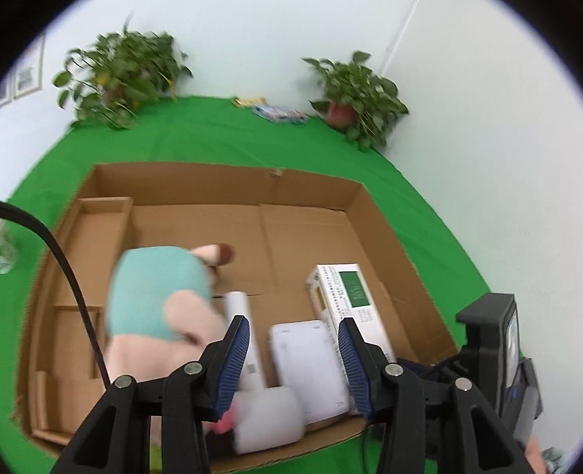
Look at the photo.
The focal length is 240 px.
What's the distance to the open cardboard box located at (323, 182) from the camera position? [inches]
15.9
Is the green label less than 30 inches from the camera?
Yes
